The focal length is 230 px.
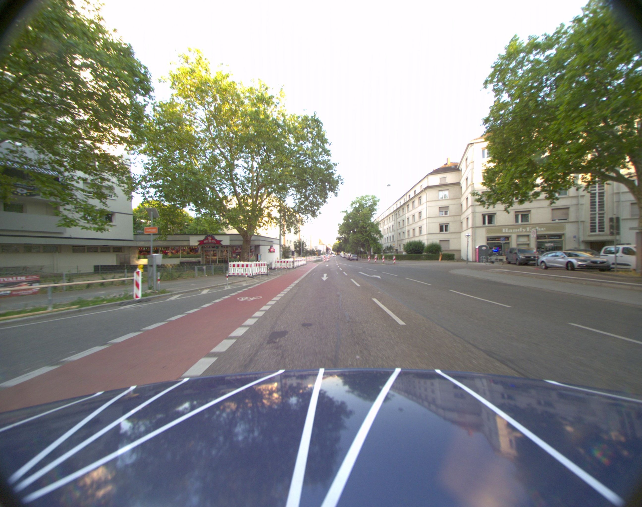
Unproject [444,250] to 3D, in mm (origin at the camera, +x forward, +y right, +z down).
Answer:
(40441, 21999, -915)

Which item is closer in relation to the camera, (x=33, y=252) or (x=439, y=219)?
(x=33, y=252)

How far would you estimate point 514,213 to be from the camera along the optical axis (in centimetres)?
2922

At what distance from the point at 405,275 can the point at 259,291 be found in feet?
33.5

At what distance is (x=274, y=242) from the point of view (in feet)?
121

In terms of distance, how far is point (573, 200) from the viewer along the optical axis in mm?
26948

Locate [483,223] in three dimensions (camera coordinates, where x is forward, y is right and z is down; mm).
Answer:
(36152, 25912, -5199)

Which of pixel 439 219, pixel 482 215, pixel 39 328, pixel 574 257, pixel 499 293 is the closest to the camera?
pixel 39 328

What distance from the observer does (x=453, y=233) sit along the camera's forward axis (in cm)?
3986

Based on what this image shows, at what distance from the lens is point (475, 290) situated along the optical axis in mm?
9873

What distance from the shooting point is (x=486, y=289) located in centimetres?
1025

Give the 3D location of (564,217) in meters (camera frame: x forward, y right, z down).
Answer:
(27.48, 29.50, -4.64)

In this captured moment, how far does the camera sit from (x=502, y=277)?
1448 centimetres

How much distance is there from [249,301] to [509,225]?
114ft

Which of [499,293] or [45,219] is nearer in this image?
[499,293]

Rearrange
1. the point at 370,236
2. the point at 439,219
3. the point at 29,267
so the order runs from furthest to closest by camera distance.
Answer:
the point at 370,236 > the point at 439,219 > the point at 29,267

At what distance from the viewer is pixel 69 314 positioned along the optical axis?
279 inches

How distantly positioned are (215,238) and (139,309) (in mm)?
18995

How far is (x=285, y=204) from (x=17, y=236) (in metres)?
22.7

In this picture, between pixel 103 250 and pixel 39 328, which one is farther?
pixel 103 250

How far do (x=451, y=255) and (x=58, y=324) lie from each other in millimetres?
37039

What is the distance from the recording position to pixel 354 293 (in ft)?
31.1

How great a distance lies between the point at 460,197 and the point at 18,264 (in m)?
54.3
